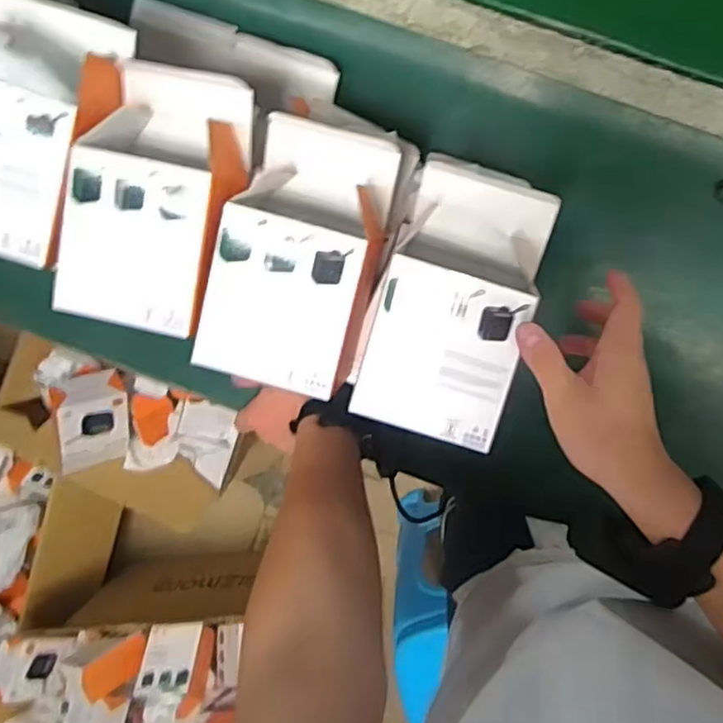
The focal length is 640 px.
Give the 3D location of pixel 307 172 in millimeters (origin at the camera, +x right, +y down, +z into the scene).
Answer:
(-37, -140, 463)

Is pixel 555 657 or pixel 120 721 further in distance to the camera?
pixel 120 721

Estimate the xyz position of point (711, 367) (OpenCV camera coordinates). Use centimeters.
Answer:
(32.3, 0.4, 55.4)

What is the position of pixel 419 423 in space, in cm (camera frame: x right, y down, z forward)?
(4.1, 3.8, 42.9)

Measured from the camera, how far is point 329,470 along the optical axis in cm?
54.4

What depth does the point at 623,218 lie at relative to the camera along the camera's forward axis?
538mm

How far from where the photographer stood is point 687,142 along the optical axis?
1.649ft

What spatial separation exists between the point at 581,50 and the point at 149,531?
140.2 centimetres

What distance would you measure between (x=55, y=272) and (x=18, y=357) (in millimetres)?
775

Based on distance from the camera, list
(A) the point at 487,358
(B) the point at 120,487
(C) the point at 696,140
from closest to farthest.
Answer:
1. (A) the point at 487,358
2. (C) the point at 696,140
3. (B) the point at 120,487

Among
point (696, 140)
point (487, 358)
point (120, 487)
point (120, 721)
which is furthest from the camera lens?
point (120, 487)

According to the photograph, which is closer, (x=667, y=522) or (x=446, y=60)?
(x=667, y=522)

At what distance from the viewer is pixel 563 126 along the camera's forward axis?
1.732 ft

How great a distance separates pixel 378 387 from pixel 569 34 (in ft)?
1.174

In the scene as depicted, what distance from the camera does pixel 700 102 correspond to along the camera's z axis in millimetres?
497

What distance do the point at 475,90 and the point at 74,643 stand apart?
4.240 feet

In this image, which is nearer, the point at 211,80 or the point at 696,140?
the point at 211,80

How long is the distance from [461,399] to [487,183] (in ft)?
0.487

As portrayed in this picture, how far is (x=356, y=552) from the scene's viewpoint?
44.8cm

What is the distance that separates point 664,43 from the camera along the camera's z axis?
0.722 meters

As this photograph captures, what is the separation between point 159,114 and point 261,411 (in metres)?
0.283

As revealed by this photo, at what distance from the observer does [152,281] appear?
0.444 metres

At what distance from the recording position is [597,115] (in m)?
0.516
